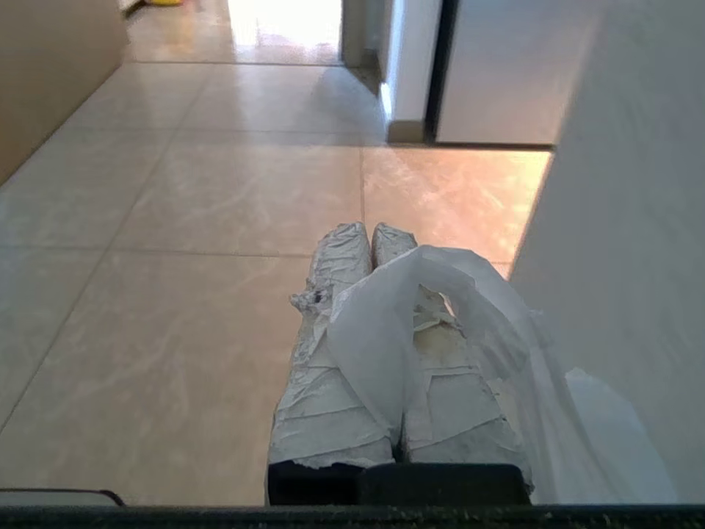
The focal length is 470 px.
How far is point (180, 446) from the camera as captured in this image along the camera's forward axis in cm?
76.1

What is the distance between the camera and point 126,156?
1.423 metres

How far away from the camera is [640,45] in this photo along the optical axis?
186mm

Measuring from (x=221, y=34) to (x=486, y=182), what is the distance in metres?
1.662

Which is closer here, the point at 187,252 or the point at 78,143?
the point at 187,252

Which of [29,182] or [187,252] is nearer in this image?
[187,252]

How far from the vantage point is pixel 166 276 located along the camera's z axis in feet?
3.447

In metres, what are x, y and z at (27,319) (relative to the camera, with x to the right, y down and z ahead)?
(-0.670, 0.112, 0.938)

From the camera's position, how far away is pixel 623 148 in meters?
0.196

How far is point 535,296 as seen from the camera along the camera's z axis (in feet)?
0.963

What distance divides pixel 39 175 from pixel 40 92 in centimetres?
31.1

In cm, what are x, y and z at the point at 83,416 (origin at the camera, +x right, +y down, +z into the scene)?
(-46.3, 26.0, 78.8)

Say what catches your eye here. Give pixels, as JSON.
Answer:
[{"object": "trash bag", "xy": [399, 330]}]

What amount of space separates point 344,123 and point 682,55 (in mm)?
1549

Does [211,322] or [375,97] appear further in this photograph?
[375,97]

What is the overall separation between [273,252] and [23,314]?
0.542m

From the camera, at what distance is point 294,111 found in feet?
5.590

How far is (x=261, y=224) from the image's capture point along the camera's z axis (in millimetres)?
1206
